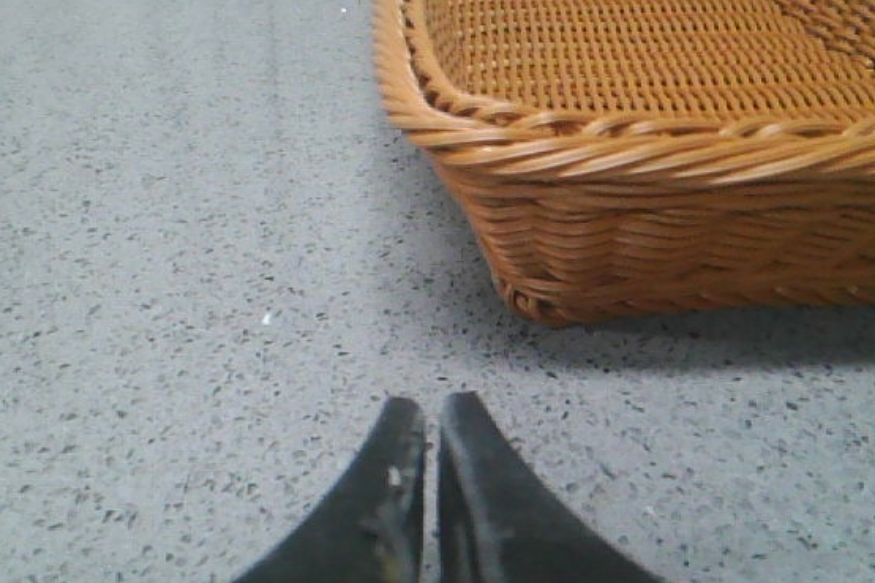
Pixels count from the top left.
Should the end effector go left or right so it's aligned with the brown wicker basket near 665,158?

Right, judging by the image.

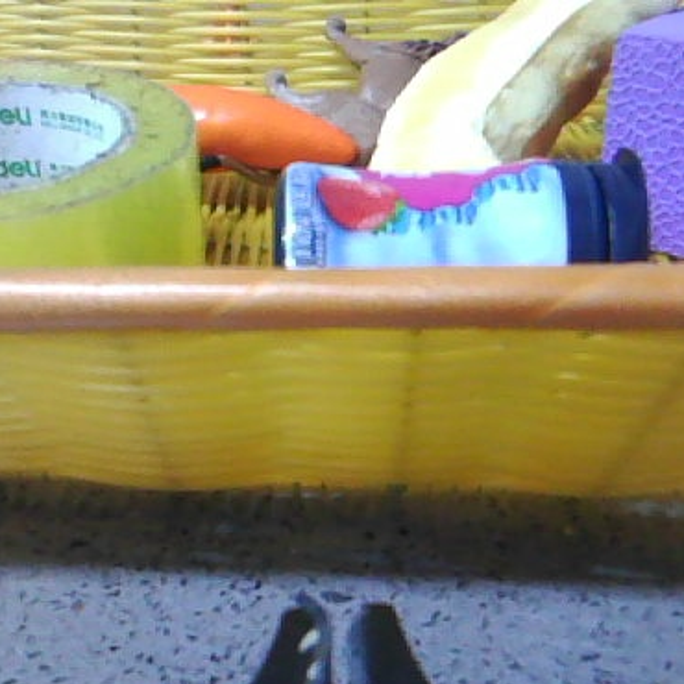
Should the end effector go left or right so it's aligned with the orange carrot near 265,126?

Left, judging by the image.

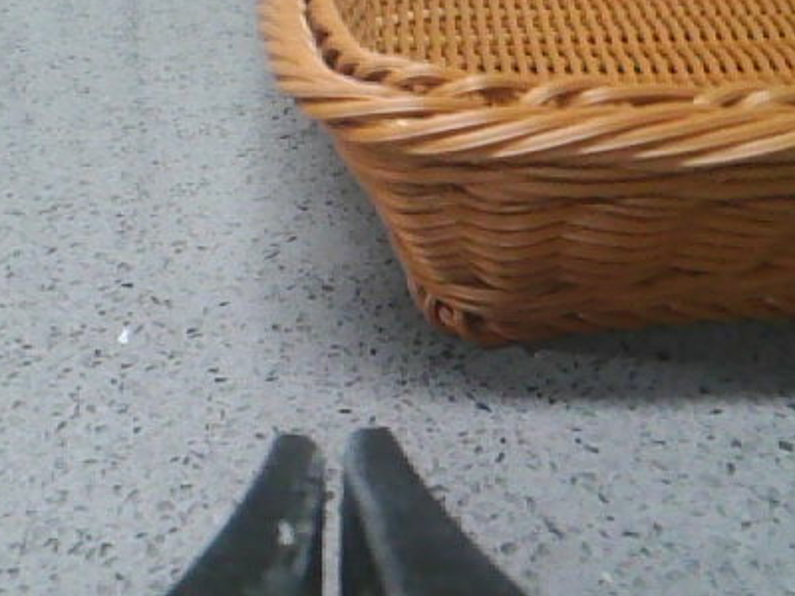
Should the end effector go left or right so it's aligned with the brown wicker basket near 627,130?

Right, judging by the image.

